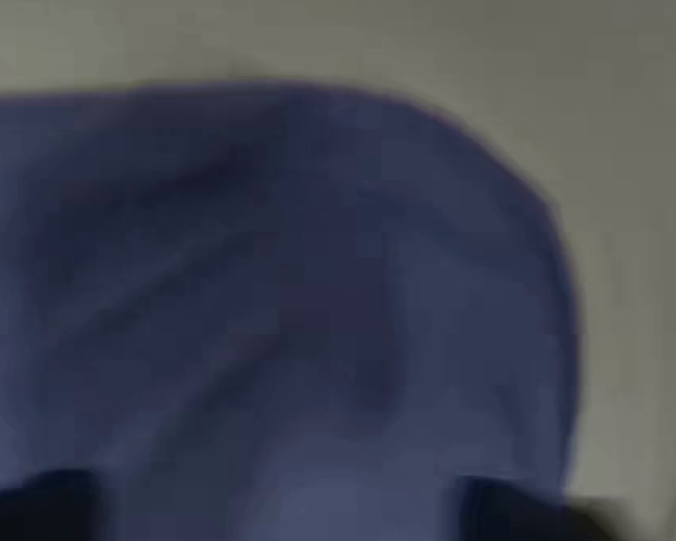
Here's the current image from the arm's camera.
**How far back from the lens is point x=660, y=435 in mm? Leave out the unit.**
192

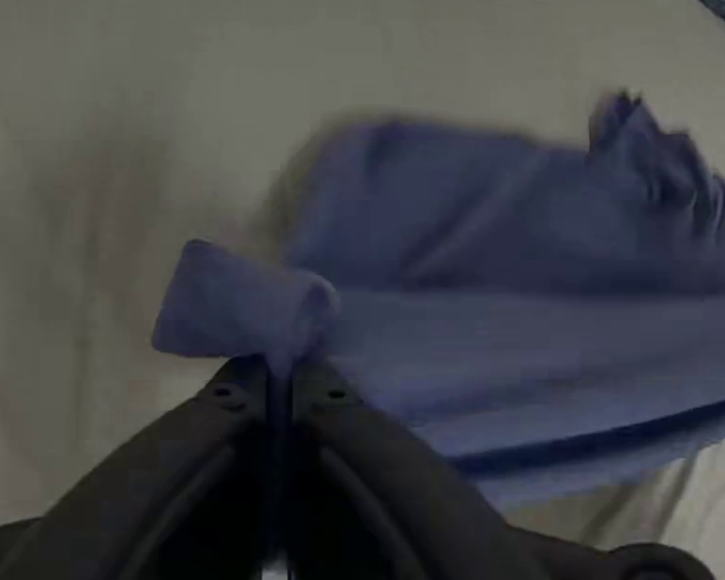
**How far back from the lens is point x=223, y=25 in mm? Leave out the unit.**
315

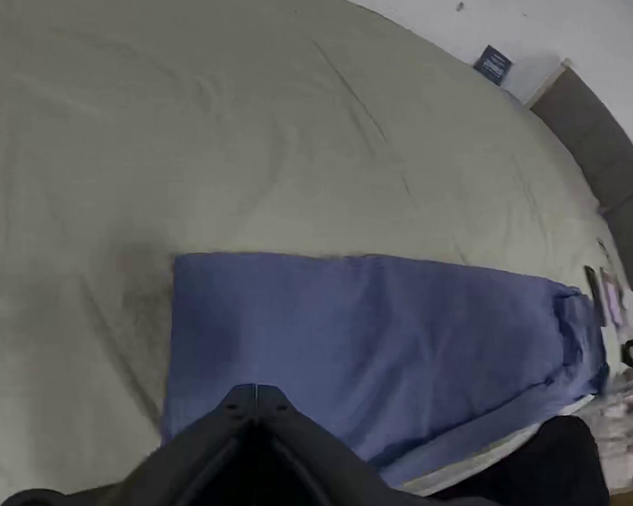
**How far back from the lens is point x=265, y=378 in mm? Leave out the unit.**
181

